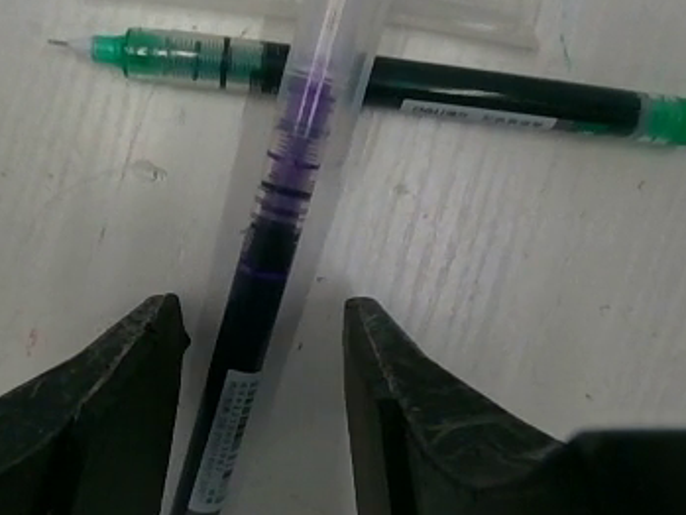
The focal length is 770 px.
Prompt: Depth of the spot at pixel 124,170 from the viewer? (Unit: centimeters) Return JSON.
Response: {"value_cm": 14.4}

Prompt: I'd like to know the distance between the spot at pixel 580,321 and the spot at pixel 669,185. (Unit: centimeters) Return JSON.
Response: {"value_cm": 3.3}

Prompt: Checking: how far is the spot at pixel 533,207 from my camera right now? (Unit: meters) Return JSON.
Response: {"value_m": 0.158}

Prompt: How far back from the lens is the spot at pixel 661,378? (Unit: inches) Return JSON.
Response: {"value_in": 6.6}

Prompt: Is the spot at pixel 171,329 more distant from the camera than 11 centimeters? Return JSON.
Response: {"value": true}

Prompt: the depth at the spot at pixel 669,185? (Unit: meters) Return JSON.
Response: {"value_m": 0.161}

